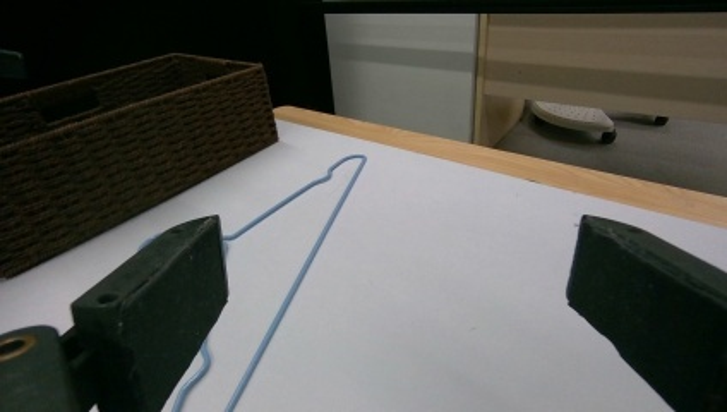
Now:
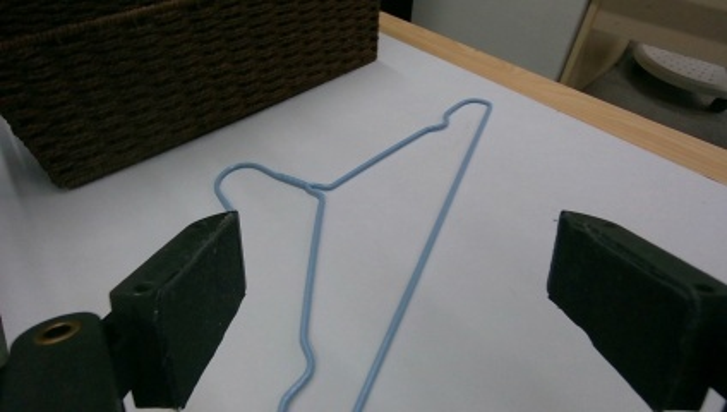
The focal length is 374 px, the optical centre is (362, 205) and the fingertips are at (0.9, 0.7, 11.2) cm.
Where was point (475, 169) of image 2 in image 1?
[349, 204]
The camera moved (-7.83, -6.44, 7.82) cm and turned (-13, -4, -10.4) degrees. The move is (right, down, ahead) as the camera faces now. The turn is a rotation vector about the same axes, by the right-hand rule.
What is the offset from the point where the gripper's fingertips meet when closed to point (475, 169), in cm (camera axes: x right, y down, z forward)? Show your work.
Same point in image 1: (349, 204)
Lens distortion: small
Corrected for the turn = (349, 204) rotated by (13, 4, 10.4) degrees = (383, 118)
Parallax in x = 383 - 475 = -92 px
Pixels from centre = 383 - 362 = 21 px
Depth = (focal length · move right - pixels from centre · move ahead) / parallax = (374 · (-7.83) - 21 · 7.82) / (-92) = (-2928.42 - 164.22) / (-92) = -3092.64 / (-92) = 33.6 cm
Right of the camera = (x - centre x) · depth / focal length = (475 - 362) · 33.6 / 374 = 10.2 cm
Down from the camera = (y - centre y) · depth / focal length = (169 - 205) · 33.6 / 374 = -3.2 cm
Offset = (right, down, depth) - fingertips = (10.2, -3.2, 33.6) - (0.9, 0.7, 11.2) = (9.3, -3.9, 22.4) cm
Between the fingers? no
